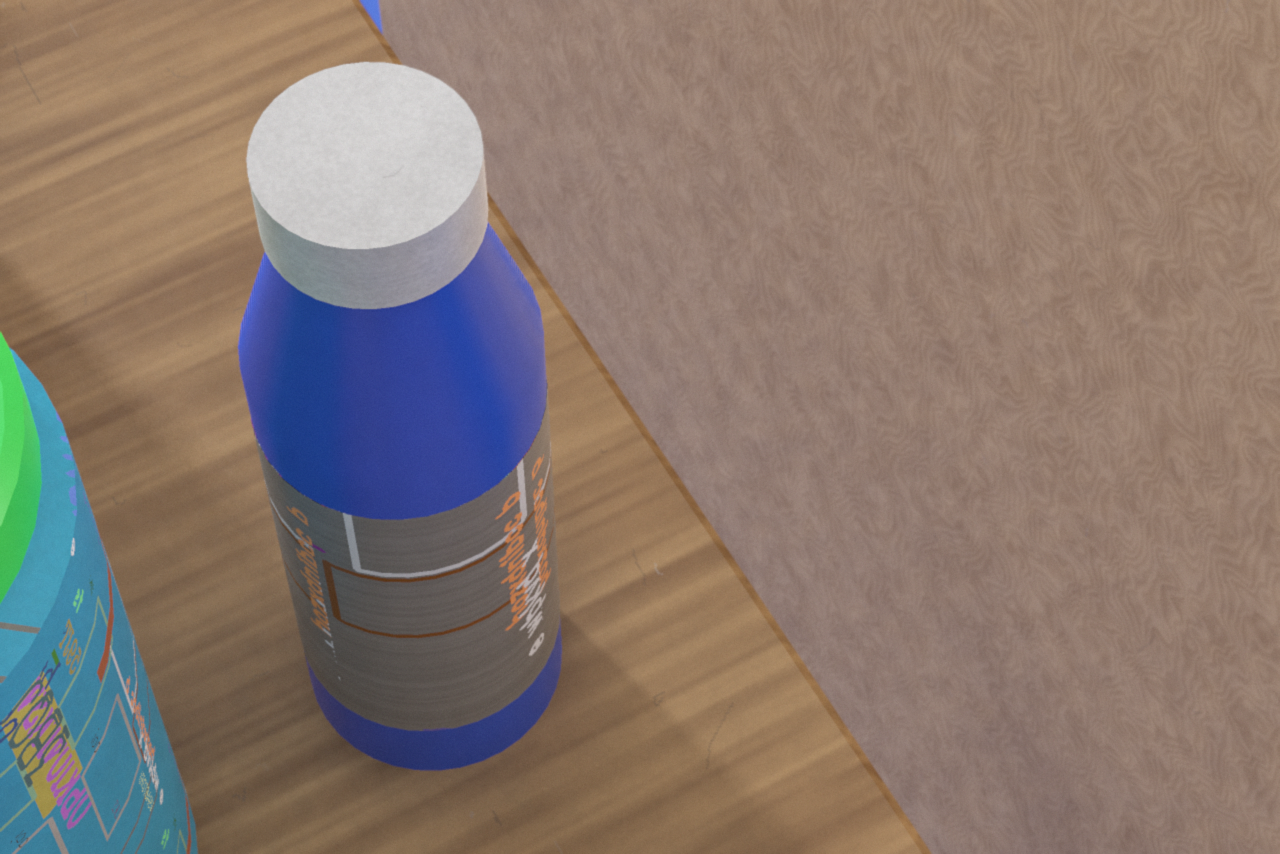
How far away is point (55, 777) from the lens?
1.176 feet

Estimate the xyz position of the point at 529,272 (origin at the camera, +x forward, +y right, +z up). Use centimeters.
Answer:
(50.7, -2.0, 2.8)

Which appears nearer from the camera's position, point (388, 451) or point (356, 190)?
point (356, 190)

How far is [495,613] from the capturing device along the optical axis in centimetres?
41.6

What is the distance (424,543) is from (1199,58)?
16.03 inches

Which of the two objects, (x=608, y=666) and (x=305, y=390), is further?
(x=608, y=666)

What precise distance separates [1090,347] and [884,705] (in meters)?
0.385

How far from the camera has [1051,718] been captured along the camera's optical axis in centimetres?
104.9

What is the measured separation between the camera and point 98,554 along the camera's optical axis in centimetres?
36.2

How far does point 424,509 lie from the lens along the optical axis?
383mm

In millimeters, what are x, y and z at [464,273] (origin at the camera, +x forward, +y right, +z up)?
(360, -23, 20)

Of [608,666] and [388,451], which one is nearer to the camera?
[388,451]

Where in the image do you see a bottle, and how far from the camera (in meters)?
(401, 419), 0.367 meters

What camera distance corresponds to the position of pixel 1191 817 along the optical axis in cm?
96.7

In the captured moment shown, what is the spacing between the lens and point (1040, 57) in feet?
2.691

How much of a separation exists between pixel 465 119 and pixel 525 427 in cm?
5.2

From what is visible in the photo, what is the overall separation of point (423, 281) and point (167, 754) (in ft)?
0.337

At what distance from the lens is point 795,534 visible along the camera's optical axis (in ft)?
4.063
